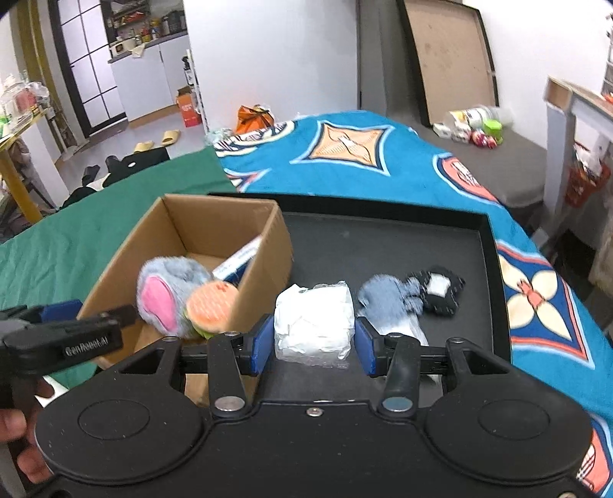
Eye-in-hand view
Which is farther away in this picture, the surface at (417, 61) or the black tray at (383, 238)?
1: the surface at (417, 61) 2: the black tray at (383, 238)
1: the surface at (417, 61)
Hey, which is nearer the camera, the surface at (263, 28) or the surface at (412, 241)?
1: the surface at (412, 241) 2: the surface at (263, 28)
1: the surface at (412, 241)
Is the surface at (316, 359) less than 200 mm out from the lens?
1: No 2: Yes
2: Yes
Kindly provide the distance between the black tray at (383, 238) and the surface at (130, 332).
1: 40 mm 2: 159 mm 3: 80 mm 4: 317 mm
4: 317 mm
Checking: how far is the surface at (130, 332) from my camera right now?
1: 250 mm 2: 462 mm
1: 250 mm
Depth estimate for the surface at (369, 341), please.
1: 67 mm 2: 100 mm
2: 100 mm
